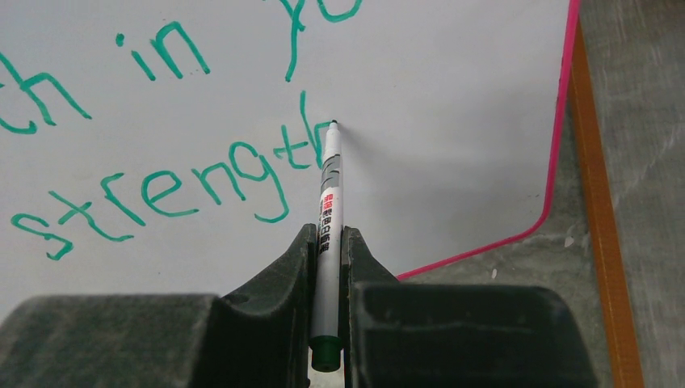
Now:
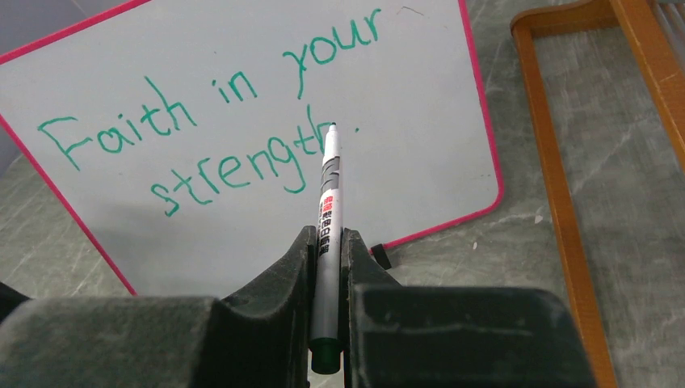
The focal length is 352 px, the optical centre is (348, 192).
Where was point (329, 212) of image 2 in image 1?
moved
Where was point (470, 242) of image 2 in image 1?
[488, 268]
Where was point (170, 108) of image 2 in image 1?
[27, 84]
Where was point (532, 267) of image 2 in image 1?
hidden
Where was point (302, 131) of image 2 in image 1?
[289, 134]
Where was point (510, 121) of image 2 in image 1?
hidden
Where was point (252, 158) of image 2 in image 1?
[202, 173]
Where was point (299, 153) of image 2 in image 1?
[281, 168]
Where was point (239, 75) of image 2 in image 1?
[173, 29]
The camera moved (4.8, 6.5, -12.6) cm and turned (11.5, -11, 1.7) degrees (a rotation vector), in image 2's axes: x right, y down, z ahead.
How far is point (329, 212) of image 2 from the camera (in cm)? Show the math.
Same point in image 1: it moved, so can't triangulate
Depth ≈ 14.2 cm
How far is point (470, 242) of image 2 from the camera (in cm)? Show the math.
Same point in image 1: (488, 268)
Lens distortion: small
Without the rotation = (488, 268) rotated by (-11.5, 11, -1.7) degrees = (592, 354)
Disparity in x = 592 − 470 = 122 px
Pixels from centre = 592 − 348 = 244 px
Depth = (focal length × move right − pixels from centre × move ahead) / disparity = (352 × 4.8 − 244 × (-12.6)) / 122 = (1689.6 − (-3074.4)) / 122 = 4764 / 122 = 39.0 cm
